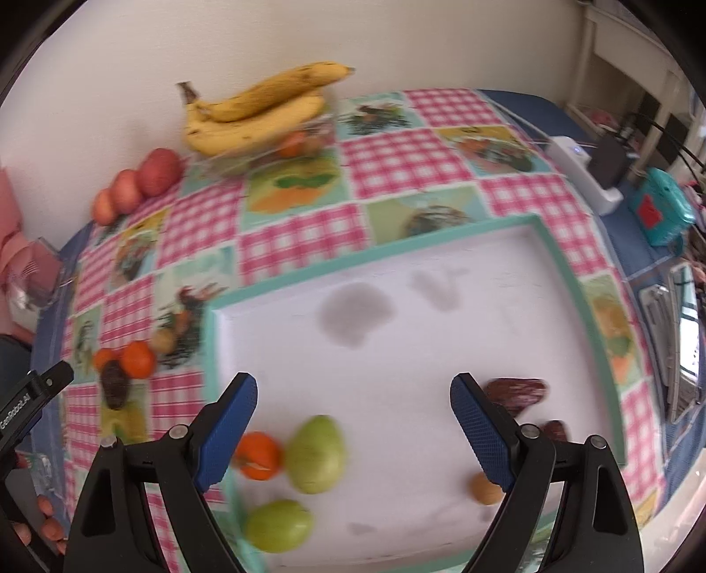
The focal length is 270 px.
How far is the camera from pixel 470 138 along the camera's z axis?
0.271 meters

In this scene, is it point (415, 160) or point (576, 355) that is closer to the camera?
point (576, 355)

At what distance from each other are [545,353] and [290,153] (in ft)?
1.100

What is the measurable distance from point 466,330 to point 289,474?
15.7 cm

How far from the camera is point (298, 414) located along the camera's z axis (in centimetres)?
18.2

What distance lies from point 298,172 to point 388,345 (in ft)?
0.705

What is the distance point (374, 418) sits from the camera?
0.174 metres

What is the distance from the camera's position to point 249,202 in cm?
26.8

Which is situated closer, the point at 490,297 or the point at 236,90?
the point at 490,297

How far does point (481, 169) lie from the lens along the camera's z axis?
237 mm

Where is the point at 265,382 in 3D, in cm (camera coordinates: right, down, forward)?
(-6.6, 6.1, 19.5)

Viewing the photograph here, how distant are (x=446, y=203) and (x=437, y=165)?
0.054 meters

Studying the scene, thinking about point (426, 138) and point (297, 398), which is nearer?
point (297, 398)

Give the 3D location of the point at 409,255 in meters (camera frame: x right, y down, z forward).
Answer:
(0.044, -0.037, 0.205)

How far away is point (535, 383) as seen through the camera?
0.469ft

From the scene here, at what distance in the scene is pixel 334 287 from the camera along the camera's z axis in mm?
216

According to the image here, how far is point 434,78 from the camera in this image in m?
0.318
